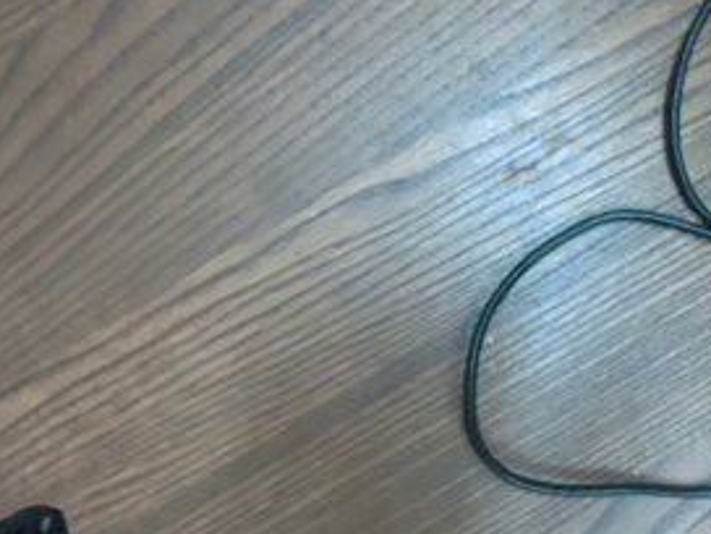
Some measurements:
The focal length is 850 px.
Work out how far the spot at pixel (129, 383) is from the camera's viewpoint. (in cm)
Depth: 36.2 cm.
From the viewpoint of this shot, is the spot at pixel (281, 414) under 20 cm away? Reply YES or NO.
NO
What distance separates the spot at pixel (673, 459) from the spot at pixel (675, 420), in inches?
Just about 0.6 in.
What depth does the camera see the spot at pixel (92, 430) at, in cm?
It's 36.3 cm away.
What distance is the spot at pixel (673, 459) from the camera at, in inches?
The depth is 13.0 in.
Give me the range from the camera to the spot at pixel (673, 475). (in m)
It's roughly 0.331 m from the lens.
